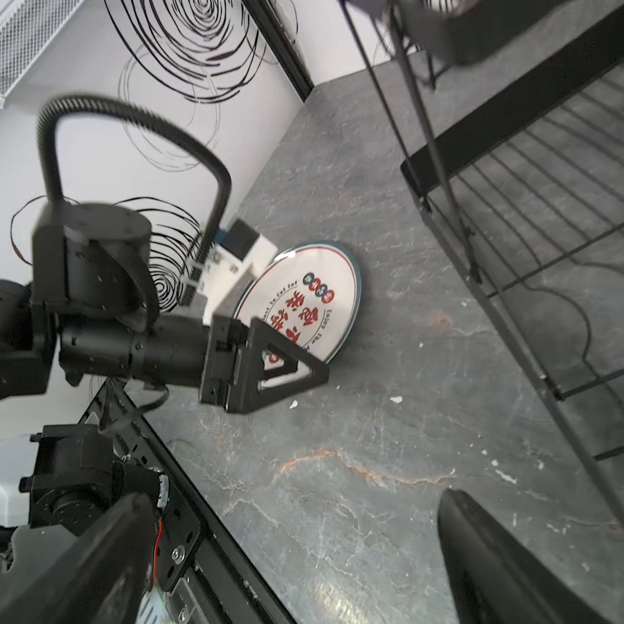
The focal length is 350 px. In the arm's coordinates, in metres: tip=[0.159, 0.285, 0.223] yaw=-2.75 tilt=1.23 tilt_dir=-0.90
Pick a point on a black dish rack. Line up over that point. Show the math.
Black dish rack: pixel (608, 196)
Spot straight below the gripper: (486, 563)
Gap right in the image: about 0.173 m
Gap up in the image: about 0.229 m
Image right, in the arm's axes = (cos(yaw), sin(yaw)) = (cos(-2.75), sin(-2.75)) = (-0.924, -0.382)
Image up, in the arm's axes = (-sin(yaw), cos(yaw)) = (0.382, -0.924)
Move = gap right * image right + gap up * image up = 0.173 * (-0.924, -0.382) + 0.229 * (0.382, -0.924) = (-0.072, -0.278) m
Target = tip + move = (0.159, 0.285) + (-0.072, -0.278) = (0.087, 0.007) m
Length of the move = sqrt((-0.072)^2 + (-0.278)^2) = 0.287 m
Lined up before moving (within 0.02 m)? 0.287 >= 0.02, so no
